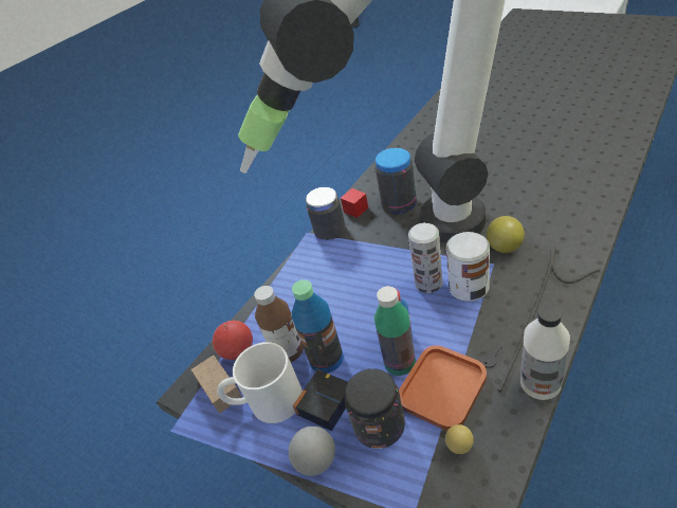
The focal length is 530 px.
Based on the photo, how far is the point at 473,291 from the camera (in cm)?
92.5

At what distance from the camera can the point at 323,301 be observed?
2.714ft

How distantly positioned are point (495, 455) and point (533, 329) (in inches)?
7.45

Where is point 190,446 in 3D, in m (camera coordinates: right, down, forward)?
(-0.450, 0.590, 1.664)

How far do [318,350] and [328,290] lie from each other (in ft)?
0.66

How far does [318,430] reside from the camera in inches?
29.90

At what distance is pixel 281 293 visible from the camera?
1.05 m

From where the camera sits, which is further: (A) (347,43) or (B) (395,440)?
(B) (395,440)

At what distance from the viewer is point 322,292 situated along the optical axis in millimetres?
1036

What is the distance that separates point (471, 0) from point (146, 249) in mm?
1978

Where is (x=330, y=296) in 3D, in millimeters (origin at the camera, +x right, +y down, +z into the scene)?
(-14, 83, 1023)

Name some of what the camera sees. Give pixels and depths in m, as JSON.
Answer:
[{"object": "jar", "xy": [325, 213], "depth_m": 1.089}, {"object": "box", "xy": [211, 380], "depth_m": 0.893}]

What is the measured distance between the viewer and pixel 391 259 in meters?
1.06

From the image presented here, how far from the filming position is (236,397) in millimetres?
886

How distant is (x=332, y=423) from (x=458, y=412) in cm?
19.3

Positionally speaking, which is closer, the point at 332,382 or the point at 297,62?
the point at 297,62

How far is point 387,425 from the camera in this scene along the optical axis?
2.425 feet

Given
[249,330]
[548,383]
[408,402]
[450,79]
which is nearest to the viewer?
[548,383]
